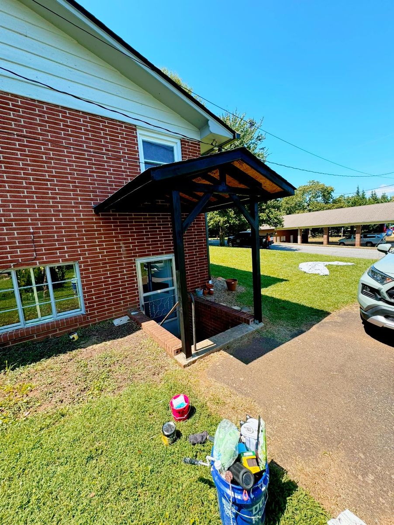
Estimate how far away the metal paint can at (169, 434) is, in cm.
212.5
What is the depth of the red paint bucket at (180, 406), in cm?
237.7
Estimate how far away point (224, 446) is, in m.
1.507
